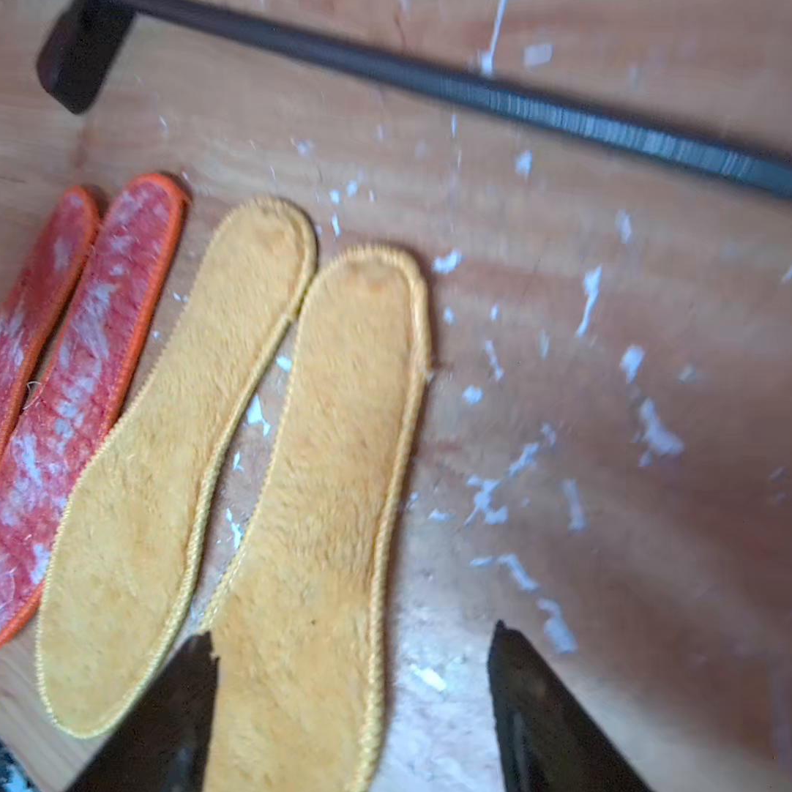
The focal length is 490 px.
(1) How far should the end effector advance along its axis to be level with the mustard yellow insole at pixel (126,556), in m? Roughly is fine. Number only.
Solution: 0.10
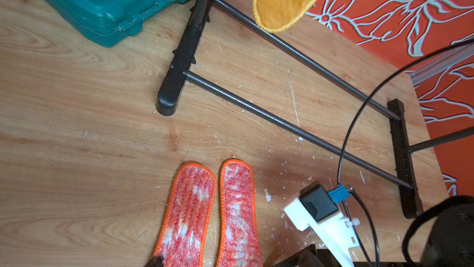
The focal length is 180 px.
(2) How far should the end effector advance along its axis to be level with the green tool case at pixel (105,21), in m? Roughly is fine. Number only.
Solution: 0.21
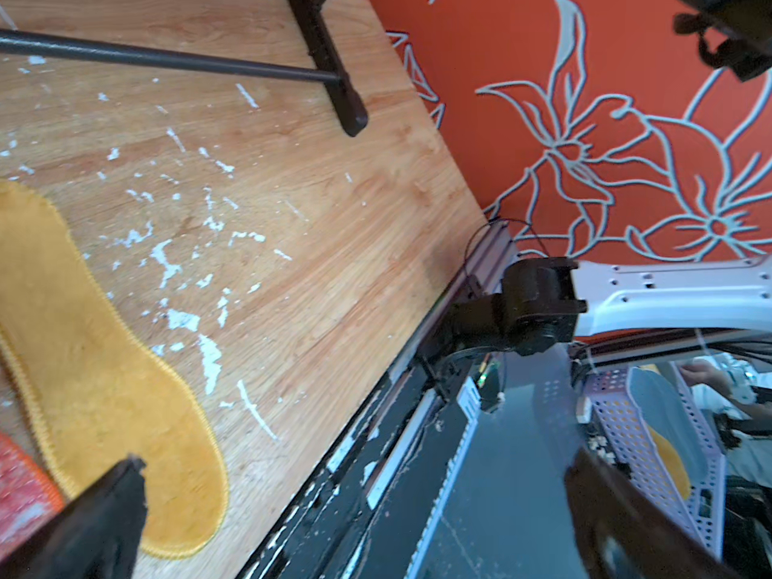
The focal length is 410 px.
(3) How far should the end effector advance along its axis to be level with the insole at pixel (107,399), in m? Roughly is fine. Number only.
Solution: 0.11
